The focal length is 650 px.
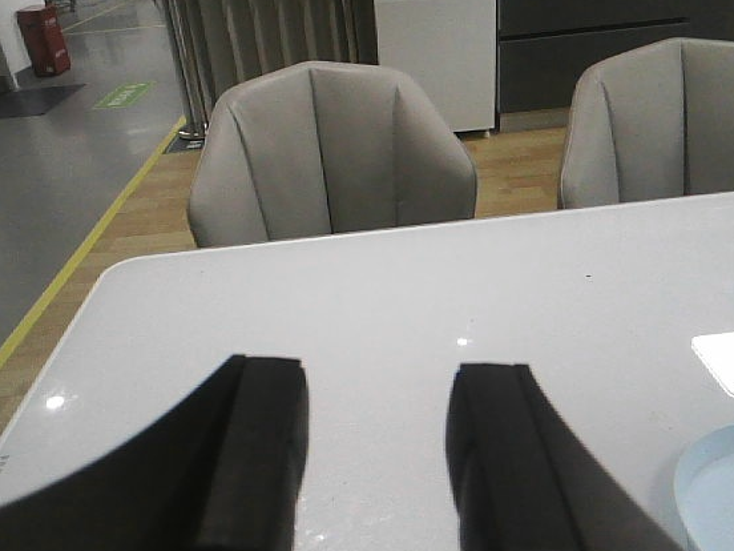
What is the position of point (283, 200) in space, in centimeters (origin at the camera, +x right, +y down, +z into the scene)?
(-14.8, -13.4, 116.2)

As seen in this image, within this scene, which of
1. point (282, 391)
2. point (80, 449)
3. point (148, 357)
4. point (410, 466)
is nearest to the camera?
point (282, 391)

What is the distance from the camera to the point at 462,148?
1.104m

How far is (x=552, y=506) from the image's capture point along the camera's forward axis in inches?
3.09

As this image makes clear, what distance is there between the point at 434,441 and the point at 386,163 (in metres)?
0.675

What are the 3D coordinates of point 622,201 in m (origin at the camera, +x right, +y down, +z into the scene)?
(0.428, -0.123, 1.080)

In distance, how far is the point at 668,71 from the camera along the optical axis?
1.064 meters

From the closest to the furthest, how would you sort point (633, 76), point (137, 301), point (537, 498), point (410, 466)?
point (537, 498) < point (410, 466) < point (137, 301) < point (633, 76)

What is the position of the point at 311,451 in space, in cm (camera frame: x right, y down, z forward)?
(-4.8, 15.3, 57.7)

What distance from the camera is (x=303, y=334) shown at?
28.68 inches

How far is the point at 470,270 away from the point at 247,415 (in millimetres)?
724

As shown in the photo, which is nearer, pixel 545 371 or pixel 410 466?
pixel 410 466

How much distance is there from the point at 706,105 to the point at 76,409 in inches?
40.13

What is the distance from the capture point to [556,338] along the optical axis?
2.212 ft

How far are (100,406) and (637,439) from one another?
1.643 ft

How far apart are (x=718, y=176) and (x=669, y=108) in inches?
5.51

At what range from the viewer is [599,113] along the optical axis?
3.415 ft

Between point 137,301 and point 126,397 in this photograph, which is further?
point 137,301

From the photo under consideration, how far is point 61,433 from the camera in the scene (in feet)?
2.071

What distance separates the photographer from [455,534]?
490 millimetres

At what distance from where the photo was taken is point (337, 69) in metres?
1.163

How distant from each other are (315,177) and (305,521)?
0.763 metres

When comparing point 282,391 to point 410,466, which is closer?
point 282,391
